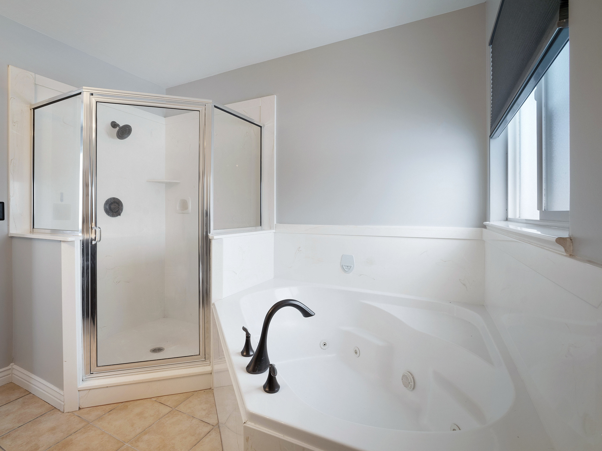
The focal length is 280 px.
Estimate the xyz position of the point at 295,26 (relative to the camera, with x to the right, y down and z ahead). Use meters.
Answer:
(-0.04, -1.33, 1.88)

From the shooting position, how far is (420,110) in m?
1.84

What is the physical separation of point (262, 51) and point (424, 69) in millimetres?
1184

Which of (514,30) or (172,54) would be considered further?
(172,54)

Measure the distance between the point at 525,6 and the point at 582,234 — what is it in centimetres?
82

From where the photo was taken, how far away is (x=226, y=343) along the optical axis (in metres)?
1.13

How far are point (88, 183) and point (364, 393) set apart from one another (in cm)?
187

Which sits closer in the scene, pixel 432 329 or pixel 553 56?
pixel 553 56

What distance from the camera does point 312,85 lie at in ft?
7.02

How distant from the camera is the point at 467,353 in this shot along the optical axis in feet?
3.73

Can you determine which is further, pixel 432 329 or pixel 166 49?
pixel 166 49

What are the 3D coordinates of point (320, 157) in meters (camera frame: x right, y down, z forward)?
(0.14, -0.51, 2.12)

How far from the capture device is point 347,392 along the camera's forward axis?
55.2 inches

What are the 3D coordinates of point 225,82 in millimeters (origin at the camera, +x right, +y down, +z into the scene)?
(-678, -1277, 2482)

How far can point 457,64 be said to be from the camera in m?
1.75

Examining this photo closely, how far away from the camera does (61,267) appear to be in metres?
1.51

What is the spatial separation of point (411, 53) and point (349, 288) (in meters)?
1.59

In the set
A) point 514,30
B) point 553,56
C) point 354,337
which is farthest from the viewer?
point 354,337

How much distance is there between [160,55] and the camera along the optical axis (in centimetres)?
221

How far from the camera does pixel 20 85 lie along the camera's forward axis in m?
1.75

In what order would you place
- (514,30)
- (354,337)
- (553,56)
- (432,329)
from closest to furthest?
(553,56)
(514,30)
(432,329)
(354,337)

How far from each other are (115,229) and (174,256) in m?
0.38

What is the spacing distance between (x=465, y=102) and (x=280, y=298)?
1675mm
